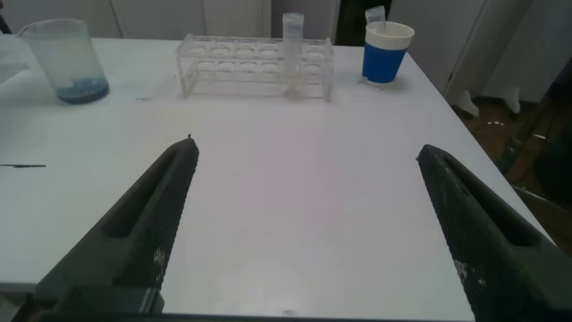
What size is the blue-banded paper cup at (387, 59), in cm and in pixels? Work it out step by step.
Real span ≈ 10.2 cm
Opposite edges: (385, 82), (391, 23)
Span in pixels = √((391 − 385)² + (82 − 23)²) = 59 px
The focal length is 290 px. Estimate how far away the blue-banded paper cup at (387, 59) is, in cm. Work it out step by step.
Distance from the camera = focal length × real span ÷ span in pixels = 290 × 10.2 ÷ 59 = 50.1 cm
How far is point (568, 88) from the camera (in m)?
0.860
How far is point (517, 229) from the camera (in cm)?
7.8
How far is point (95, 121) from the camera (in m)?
0.416
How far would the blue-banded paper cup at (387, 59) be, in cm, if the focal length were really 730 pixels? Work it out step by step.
Distance from the camera = focal length × real span ÷ span in pixels = 730 × 10.2 ÷ 59 = 126.2 cm
